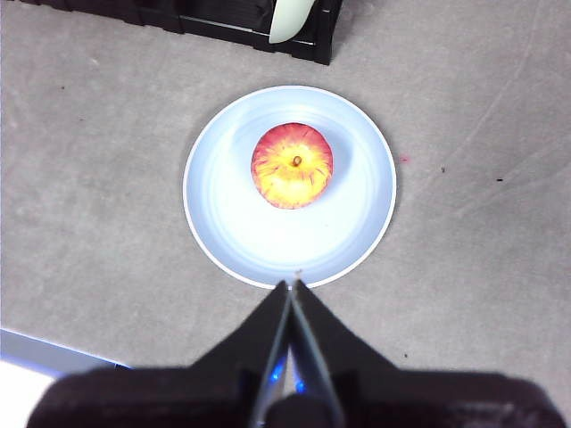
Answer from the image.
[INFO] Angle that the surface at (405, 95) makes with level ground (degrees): 0 deg
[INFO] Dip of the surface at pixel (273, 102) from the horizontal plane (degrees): 55 deg
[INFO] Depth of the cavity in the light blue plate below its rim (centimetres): 2.4 cm
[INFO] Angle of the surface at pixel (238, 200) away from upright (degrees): 89 deg
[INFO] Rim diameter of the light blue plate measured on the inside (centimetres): 18.8 cm
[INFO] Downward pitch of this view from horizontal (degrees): 76 deg
